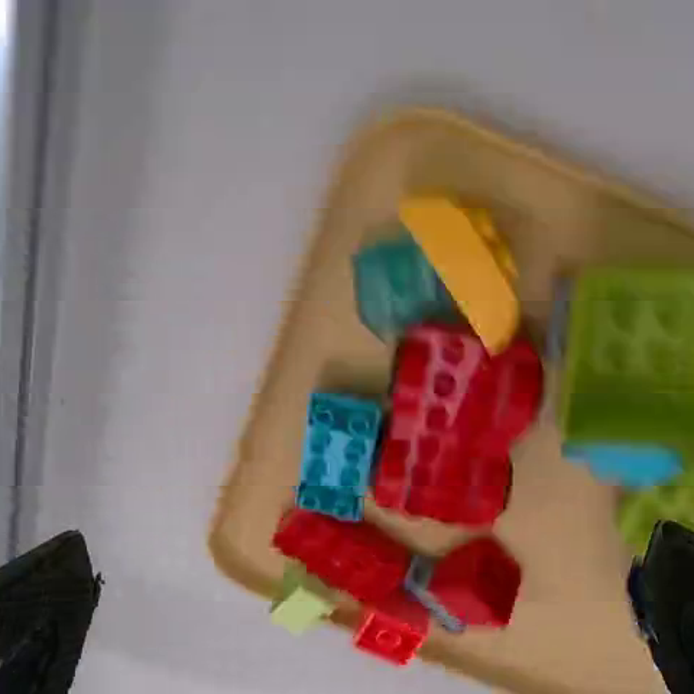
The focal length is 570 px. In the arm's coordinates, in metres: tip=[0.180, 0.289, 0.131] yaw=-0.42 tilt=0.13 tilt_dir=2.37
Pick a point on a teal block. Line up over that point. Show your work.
Teal block: pixel (401, 286)
Going straight down, the gripper lands at: (409, 298)
Offset right in the image ≈ -0.003 m
Offset up in the image ≈ 0.004 m
Image right, in the arm's axes = (cos(yaw), sin(yaw)) = (cos(-0.42), sin(-0.42)) = (0.913, -0.408)
Image up, in the arm's axes = (-sin(yaw), cos(yaw)) = (0.408, 0.913)
Move = offset right × image right + offset up × image up = -0.003 × (0.913, -0.408) + 0.004 × (0.408, 0.913) = (-0.001, 0.005) m
Goal = tip + move = (0.180, 0.289) + (-0.001, 0.005) = (0.179, 0.294) m
Length of the move = √((-0.001)² + 0.005²) = 0.005 m
Lined up already (within 0.02 m)? 0.005 < 0.02, so yes
